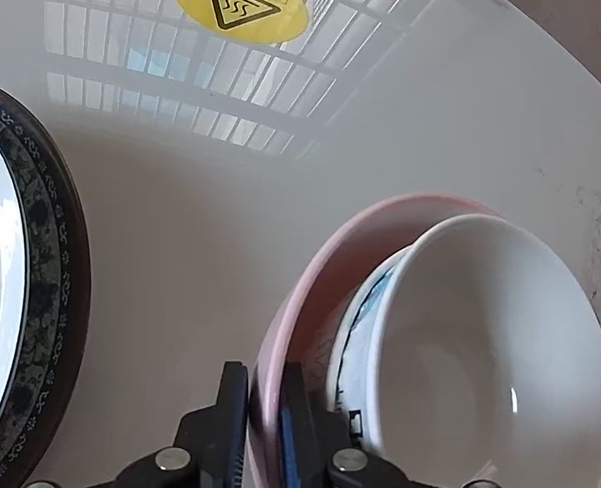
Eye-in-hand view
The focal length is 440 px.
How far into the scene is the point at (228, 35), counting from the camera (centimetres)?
about 24.9 centimetres

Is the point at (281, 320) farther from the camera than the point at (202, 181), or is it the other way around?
the point at (202, 181)

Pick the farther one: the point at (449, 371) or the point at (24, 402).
the point at (449, 371)

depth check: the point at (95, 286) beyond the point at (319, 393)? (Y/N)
Y

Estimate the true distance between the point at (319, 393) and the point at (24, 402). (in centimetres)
about 10.0 centimetres

